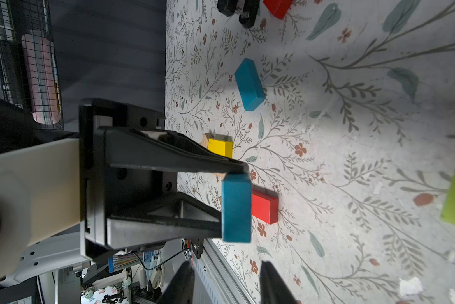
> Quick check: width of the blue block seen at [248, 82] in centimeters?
~3.3cm.
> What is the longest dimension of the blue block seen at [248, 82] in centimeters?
~6.3cm.
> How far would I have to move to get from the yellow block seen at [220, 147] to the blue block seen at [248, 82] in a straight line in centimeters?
~11.2cm.
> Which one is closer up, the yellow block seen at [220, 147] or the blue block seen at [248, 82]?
The blue block.
